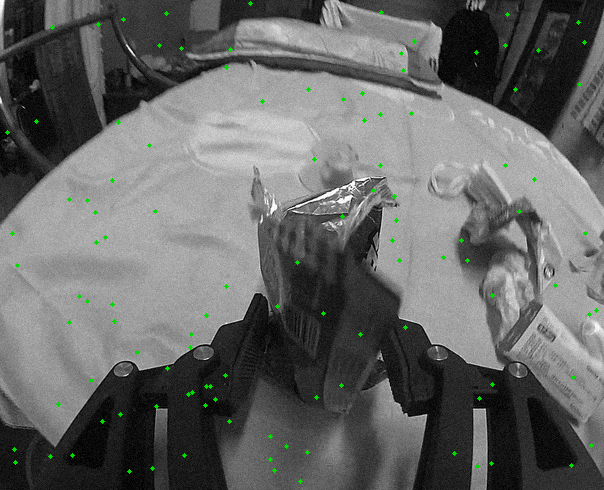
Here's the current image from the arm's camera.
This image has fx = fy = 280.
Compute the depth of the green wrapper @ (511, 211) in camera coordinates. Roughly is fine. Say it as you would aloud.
Seventeen centimetres
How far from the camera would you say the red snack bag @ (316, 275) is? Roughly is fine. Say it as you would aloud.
Seven centimetres
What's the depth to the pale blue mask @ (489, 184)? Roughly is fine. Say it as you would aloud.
Twenty-four centimetres
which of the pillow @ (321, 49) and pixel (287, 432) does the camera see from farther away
The pillow @ (321, 49)
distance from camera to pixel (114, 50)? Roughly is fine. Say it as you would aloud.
One hundred eighteen centimetres
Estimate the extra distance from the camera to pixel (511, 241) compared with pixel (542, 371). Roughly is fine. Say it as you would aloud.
Eleven centimetres
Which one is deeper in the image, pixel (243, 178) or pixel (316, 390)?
Pixel (243, 178)
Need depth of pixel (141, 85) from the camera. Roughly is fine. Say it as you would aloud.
One hundred thirty-two centimetres
